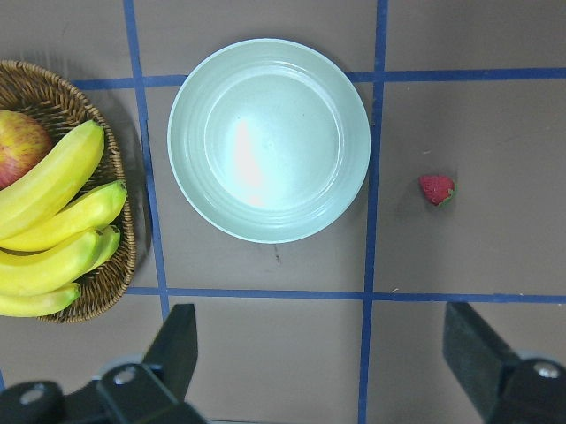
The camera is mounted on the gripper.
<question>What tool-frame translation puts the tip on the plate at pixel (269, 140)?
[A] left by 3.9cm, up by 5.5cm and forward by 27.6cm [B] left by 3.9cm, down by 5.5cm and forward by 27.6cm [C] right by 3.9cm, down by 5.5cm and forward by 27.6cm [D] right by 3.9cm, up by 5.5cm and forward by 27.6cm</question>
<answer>A</answer>
